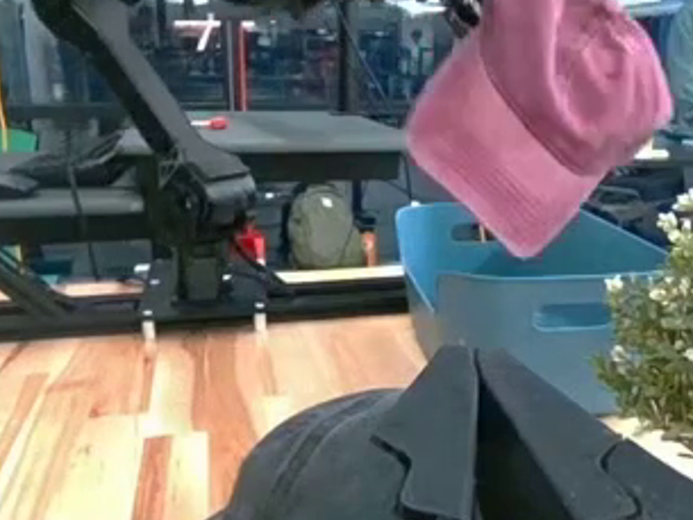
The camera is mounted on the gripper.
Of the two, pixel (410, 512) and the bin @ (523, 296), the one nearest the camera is pixel (410, 512).
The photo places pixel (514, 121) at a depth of 52 cm.
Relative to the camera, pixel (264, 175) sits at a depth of 110 cm.
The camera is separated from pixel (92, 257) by 108 cm.
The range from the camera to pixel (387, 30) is 337 cm.
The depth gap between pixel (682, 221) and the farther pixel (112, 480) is 15 cm.
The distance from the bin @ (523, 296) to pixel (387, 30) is 306 cm.
